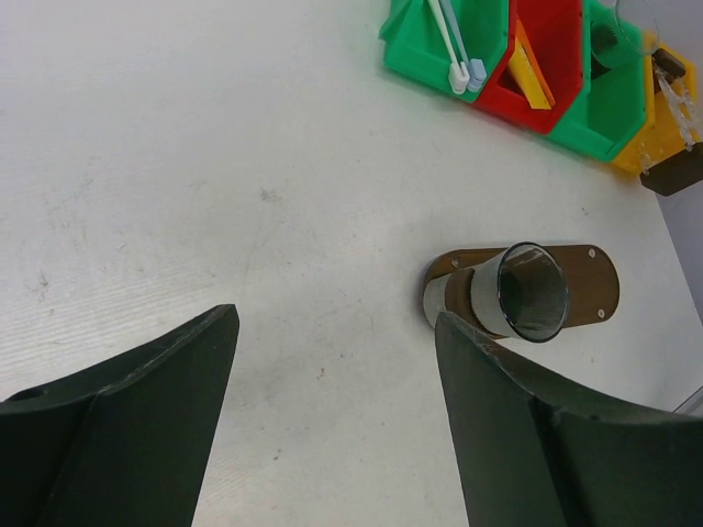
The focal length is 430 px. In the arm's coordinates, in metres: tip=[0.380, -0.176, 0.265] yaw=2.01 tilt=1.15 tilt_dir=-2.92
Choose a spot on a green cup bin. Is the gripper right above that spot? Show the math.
Green cup bin: pixel (415, 52)
Where the gripper would land: (220, 343)
Offset right in the image ~ 0.169 m
Offset up in the image ~ 0.308 m
Image right, in the arm's axes = (cos(yaw), sin(yaw)) = (cos(2.01), sin(2.01)) = (-0.425, 0.905)
Image up, in the arm's axes = (-sin(yaw), cos(yaw)) = (-0.905, -0.425)
Move = offset right * image right + offset up * image up = 0.169 * (-0.425, 0.905) + 0.308 * (-0.905, -0.425) = (-0.351, 0.022) m
Target = tip + move = (0.380, -0.176) + (-0.351, 0.022) = (0.029, -0.154) m
Distance to move = sqrt((-0.351)**2 + 0.022**2) = 0.352 m
Lined up (within 0.02 m)? 0.352 >= 0.02, so no
